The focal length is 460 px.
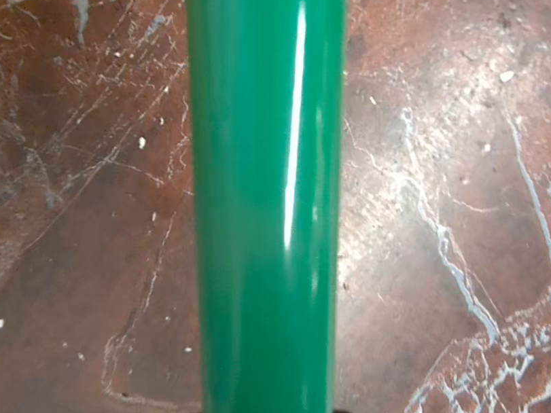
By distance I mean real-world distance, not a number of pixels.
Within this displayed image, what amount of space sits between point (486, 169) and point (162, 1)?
0.450 feet

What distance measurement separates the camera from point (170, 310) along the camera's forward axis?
0.599 ft

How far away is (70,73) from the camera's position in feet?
0.507

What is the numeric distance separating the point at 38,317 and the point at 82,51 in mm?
95

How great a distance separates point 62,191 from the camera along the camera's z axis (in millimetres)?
165

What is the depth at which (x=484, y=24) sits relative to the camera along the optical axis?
16.9 centimetres

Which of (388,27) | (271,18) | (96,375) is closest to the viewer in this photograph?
(271,18)

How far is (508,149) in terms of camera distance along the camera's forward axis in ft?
0.601

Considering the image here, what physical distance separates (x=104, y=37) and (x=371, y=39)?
9.4 centimetres

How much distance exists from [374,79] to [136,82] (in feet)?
0.284

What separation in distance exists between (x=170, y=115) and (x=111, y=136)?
0.86 inches

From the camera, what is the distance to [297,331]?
6.7 centimetres

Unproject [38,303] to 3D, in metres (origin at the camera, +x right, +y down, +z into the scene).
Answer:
(-0.090, 0.034, 0.175)

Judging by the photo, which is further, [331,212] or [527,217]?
[527,217]

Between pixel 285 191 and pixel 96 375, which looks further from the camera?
pixel 96 375

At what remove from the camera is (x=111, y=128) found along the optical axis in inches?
6.35

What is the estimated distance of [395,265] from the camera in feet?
0.624

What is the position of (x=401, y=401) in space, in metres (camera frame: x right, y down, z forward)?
(0.056, 0.080, 0.208)

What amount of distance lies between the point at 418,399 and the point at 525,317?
58 mm

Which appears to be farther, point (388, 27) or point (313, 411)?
point (388, 27)

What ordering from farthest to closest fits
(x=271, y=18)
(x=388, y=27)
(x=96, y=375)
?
(x=96, y=375)
(x=388, y=27)
(x=271, y=18)

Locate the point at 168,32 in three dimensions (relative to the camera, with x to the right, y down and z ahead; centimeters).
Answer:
(-3.7, -5.7, 15.5)

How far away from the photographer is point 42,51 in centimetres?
15.2
